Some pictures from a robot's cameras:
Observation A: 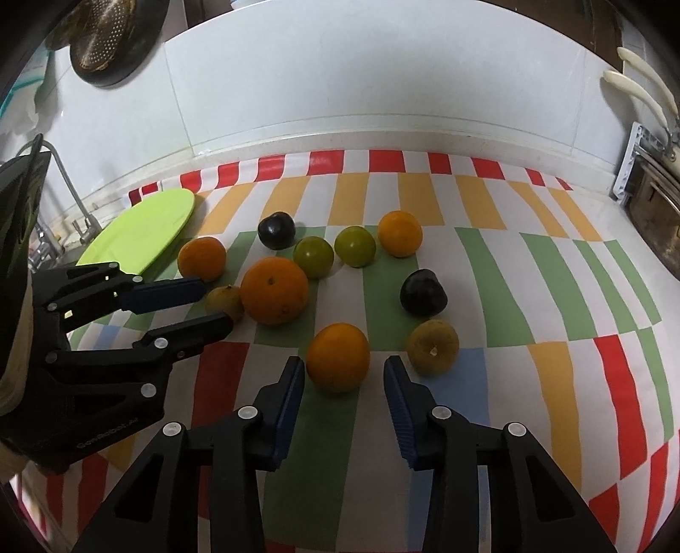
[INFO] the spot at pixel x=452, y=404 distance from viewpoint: 11.8 centimeters.
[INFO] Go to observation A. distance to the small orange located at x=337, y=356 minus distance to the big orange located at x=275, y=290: -3.0 centimeters.
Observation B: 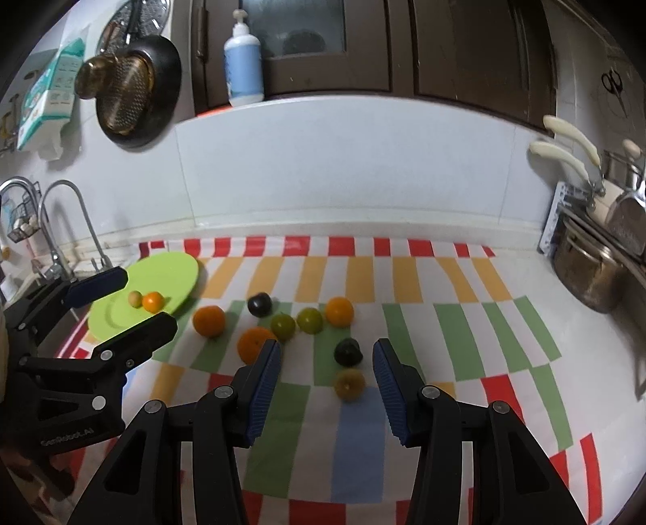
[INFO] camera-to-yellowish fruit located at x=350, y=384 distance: 19.5 centimeters.
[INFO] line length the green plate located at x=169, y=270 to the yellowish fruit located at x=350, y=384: 35.6 centimeters.
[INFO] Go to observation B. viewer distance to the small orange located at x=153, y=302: 27.9 centimeters.
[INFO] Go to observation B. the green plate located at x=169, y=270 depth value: 37.1 centimeters.
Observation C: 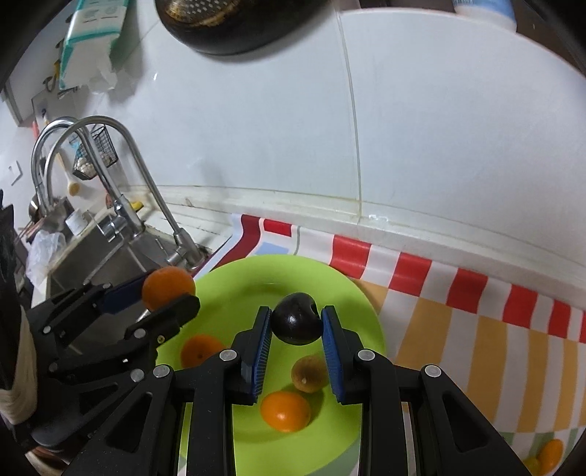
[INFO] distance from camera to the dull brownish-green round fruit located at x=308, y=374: 14.0 centimeters.
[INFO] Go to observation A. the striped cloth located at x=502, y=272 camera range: 17.1 centimeters.
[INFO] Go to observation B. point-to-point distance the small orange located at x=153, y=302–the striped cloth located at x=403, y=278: 35.3 centimeters.
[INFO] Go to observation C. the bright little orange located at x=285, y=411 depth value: 12.0 centimeters.
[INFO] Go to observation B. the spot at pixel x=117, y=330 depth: 25.5 centimeters.
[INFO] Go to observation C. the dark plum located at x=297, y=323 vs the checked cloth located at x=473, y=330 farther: The checked cloth.
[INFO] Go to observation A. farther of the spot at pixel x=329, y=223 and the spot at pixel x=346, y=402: The spot at pixel x=329, y=223.
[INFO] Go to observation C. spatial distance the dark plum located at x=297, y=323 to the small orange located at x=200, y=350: 10.3 centimeters.
